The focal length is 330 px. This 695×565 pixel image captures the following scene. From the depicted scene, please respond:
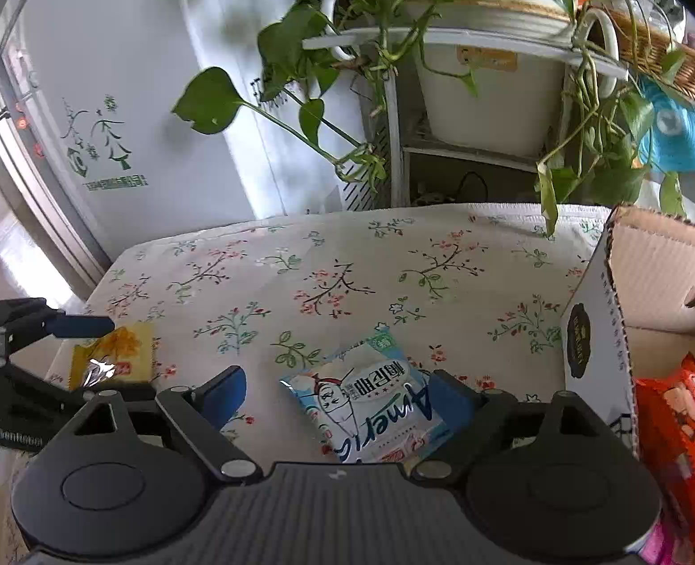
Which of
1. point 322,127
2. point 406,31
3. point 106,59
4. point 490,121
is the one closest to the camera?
point 406,31

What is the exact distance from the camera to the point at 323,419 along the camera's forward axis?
147 millimetres

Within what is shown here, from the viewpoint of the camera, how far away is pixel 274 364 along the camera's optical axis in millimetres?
194

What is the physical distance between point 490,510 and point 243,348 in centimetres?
18.8

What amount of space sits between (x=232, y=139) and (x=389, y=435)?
0.812 ft

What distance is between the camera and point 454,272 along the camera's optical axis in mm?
228

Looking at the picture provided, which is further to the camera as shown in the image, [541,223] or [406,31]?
[541,223]

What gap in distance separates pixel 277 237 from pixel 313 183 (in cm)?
12.1

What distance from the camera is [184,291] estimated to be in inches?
10.10

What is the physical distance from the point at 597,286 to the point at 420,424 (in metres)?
0.11

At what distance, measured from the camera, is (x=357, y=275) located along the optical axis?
0.790ft

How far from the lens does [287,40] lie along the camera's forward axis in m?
0.17

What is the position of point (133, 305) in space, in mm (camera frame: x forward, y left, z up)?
(255, 194, -19)

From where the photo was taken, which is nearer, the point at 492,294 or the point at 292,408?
the point at 292,408

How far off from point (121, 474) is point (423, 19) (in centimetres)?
23.9

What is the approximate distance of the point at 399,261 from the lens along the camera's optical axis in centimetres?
24.3

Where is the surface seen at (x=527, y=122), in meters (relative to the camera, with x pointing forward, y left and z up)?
(0.379, -0.255, 0.228)

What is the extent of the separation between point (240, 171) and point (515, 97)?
0.37 metres

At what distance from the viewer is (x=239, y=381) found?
0.12m

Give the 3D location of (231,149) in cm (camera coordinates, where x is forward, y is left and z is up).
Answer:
(25.2, 9.7, 11.3)

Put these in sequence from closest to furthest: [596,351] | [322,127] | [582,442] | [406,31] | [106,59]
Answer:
[582,442] < [596,351] < [406,31] < [106,59] < [322,127]

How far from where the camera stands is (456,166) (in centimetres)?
64.1

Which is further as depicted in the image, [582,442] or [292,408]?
[292,408]
